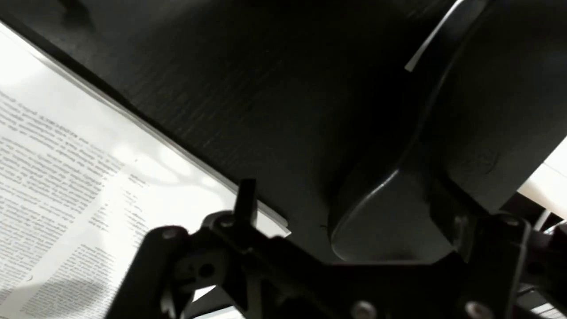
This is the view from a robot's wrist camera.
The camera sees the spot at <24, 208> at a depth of 21.0 centimeters.
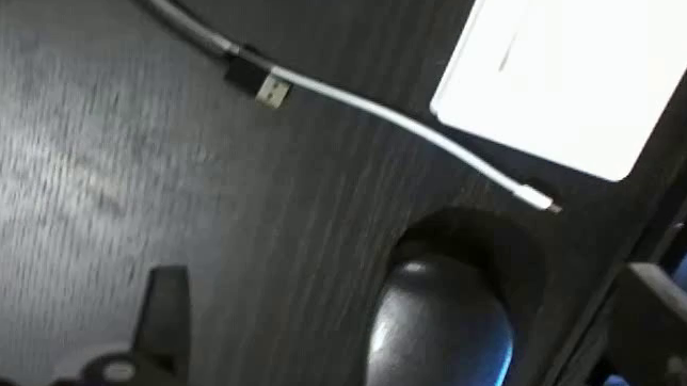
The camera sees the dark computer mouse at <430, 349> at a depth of 40.8 centimeters.
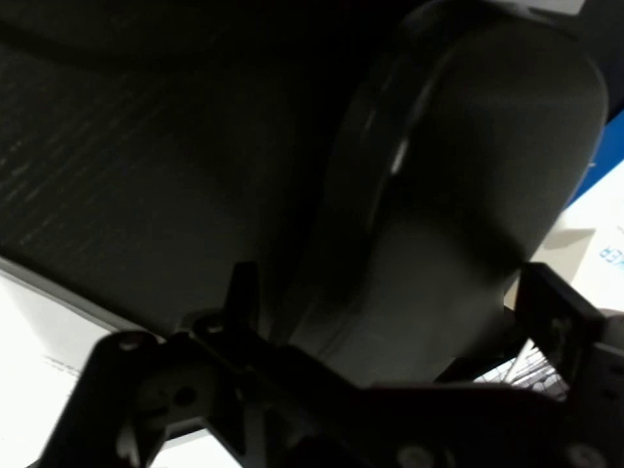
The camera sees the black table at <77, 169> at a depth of 14.8 centimeters.
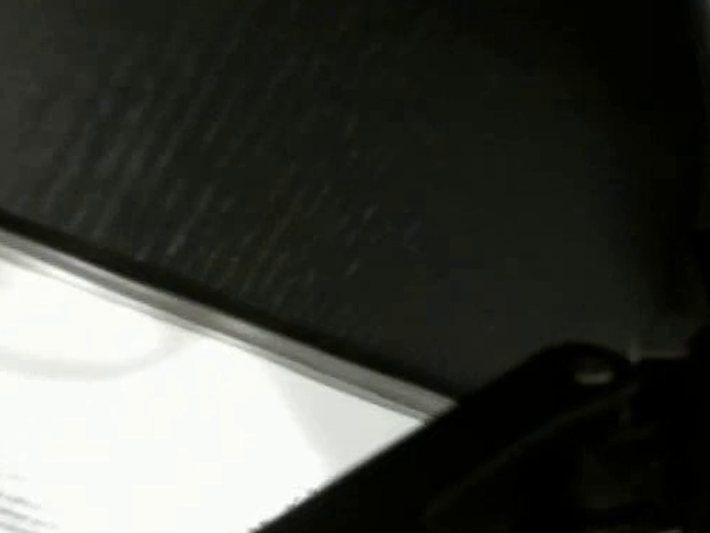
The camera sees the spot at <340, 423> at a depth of 23.2 centimeters.
